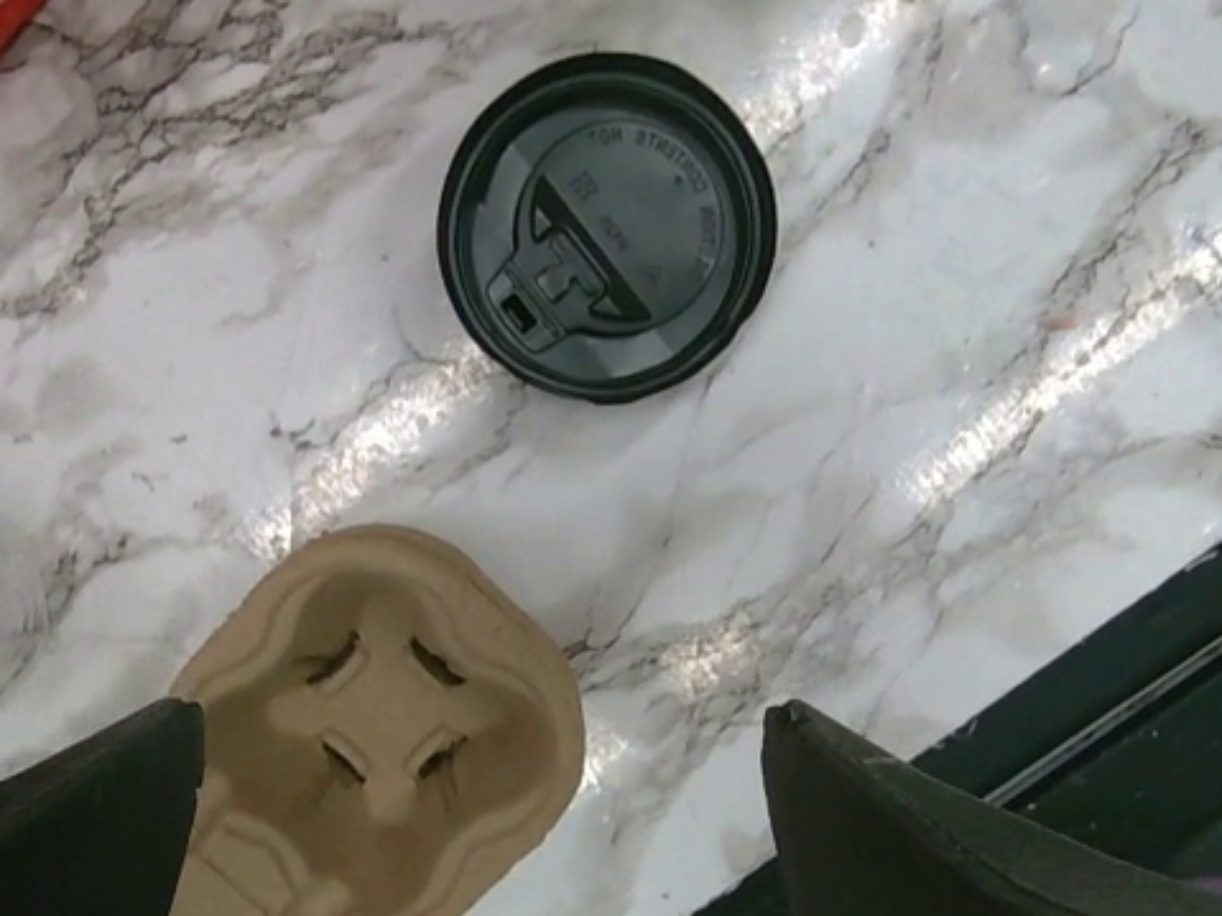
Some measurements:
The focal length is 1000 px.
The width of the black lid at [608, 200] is 0.093m.
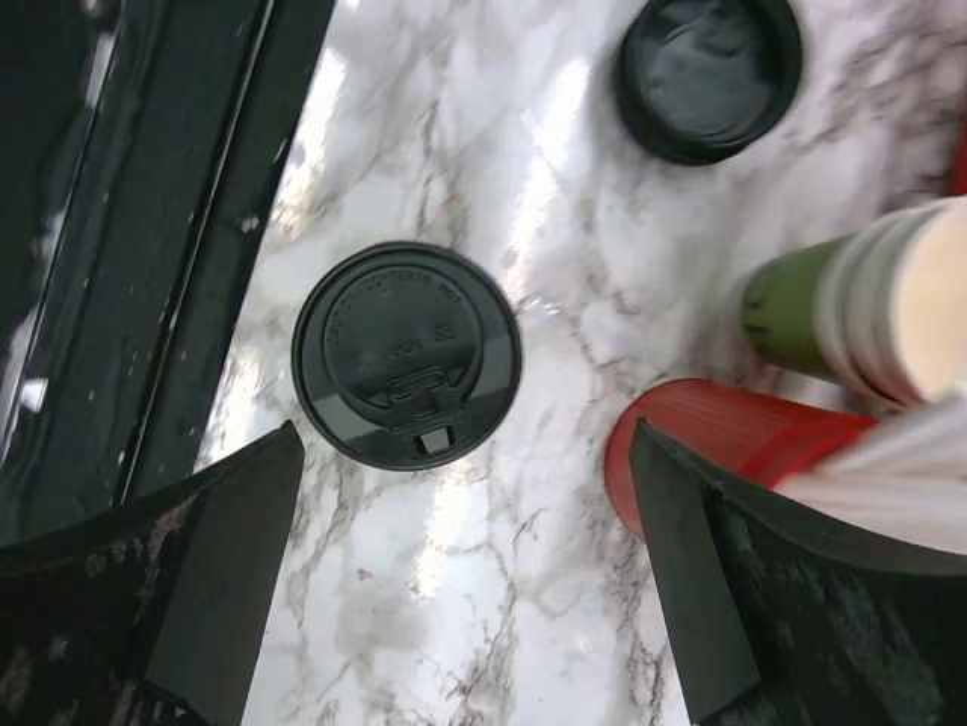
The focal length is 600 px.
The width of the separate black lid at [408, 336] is 0.085m.
